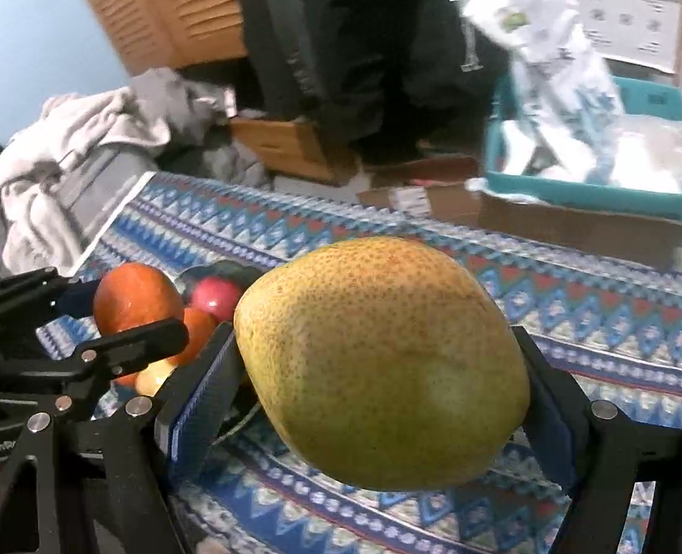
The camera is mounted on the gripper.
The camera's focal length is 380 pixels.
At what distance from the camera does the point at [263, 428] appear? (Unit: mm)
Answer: Roughly 338 millimeters from the viewpoint.
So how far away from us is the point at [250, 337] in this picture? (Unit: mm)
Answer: Maybe 94 millimeters.
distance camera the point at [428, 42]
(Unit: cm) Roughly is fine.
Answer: The point at [428, 42] sits about 52 centimeters away.
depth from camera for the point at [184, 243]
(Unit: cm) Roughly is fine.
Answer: 55 centimeters.
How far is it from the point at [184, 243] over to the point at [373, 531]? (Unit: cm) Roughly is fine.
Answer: Close to 47 centimeters.
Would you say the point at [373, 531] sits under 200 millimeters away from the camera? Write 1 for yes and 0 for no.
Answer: 0
